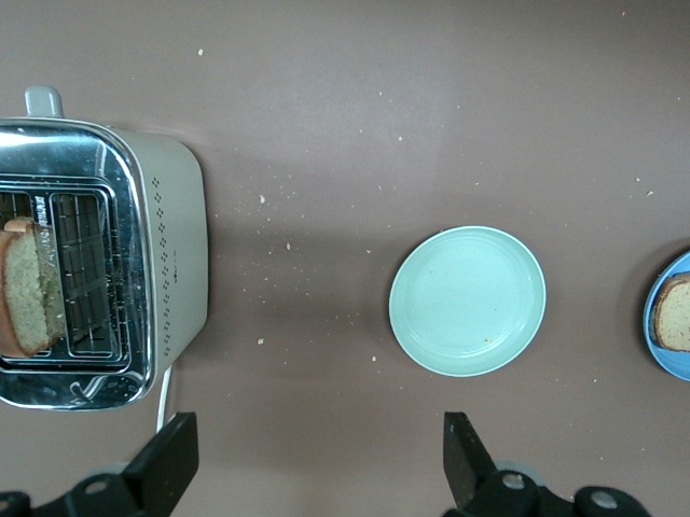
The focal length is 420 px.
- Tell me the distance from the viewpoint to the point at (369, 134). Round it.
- 50 cm
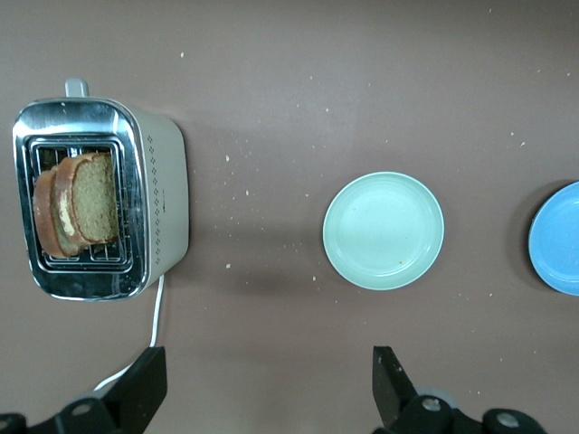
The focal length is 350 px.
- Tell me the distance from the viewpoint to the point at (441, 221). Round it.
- 57 cm
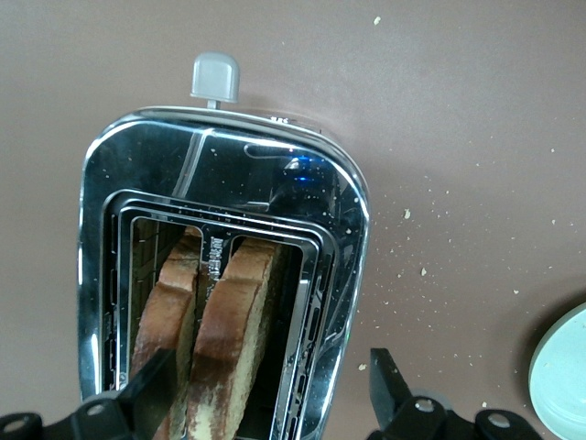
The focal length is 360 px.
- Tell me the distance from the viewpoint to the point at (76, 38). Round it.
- 32 cm
